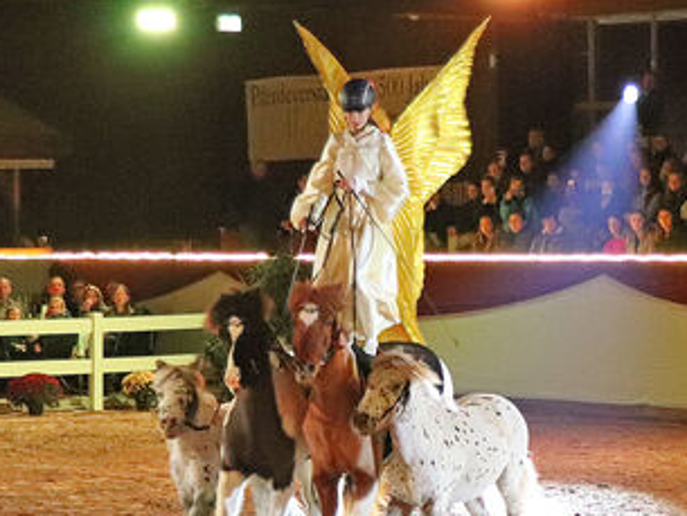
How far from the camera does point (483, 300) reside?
20469 mm

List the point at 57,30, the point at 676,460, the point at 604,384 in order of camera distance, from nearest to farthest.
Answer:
1. the point at 676,460
2. the point at 604,384
3. the point at 57,30

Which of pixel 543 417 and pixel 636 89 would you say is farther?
pixel 636 89

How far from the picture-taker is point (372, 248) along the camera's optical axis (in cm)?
1128

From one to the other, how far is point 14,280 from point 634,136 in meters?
7.63

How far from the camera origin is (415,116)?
39.6 feet

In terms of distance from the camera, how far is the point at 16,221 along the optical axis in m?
29.5

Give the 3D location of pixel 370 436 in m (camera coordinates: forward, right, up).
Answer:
(10.20, 0.14, -0.91)

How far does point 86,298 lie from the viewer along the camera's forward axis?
2232 cm

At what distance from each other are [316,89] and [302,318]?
1747 centimetres

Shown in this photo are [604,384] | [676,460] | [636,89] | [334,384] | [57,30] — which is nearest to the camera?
[334,384]

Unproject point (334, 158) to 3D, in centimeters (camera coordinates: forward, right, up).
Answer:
(1138, -5, 56)

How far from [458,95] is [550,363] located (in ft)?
26.3

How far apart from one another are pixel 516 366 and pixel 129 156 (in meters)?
11.3

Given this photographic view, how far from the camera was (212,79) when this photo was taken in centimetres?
2935

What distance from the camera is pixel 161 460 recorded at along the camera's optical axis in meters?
16.5

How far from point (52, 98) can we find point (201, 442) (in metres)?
19.8

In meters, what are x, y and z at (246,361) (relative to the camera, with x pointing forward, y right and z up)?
(10.38, -0.50, -0.54)

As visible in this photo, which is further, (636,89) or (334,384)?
(636,89)

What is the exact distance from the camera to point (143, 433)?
18.8 meters

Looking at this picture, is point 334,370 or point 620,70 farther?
point 620,70

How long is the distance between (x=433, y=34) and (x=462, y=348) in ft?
23.3

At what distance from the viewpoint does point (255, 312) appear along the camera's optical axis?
1045 cm
